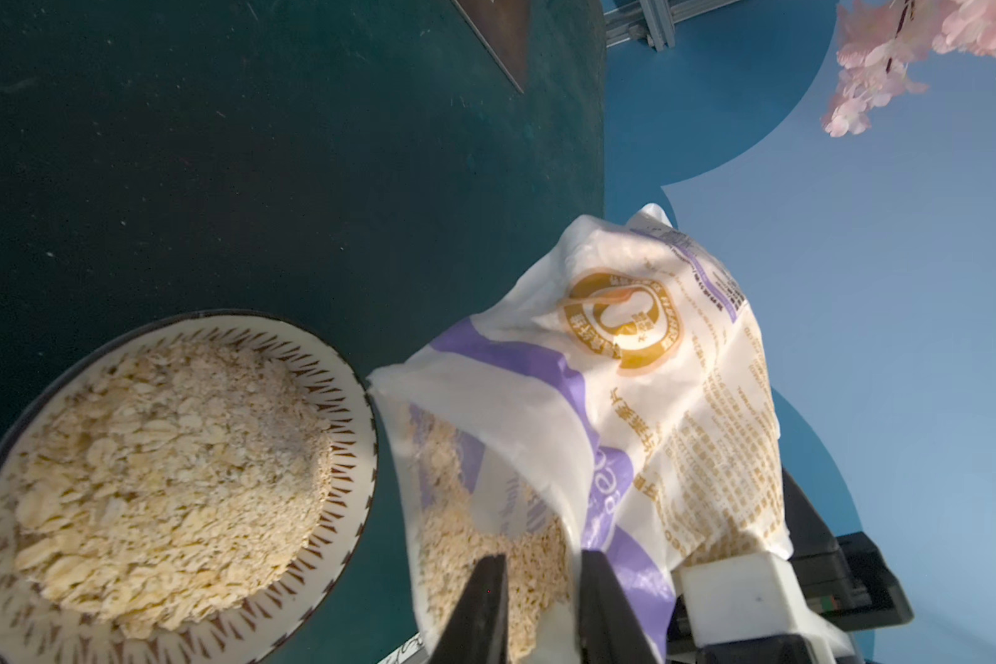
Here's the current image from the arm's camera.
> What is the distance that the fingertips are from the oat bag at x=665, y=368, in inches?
2.6 inches from the fingertips.
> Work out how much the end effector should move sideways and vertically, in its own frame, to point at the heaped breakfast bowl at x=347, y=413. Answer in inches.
You'd move 3.3 inches to the left and 1.1 inches down.
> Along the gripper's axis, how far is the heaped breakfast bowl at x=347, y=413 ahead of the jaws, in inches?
I'd say 3.3 inches.
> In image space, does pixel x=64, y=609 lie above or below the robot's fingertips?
In the image, pixel x=64, y=609 is below the robot's fingertips.
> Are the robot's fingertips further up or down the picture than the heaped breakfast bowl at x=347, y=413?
In the picture, the robot's fingertips appear further down.
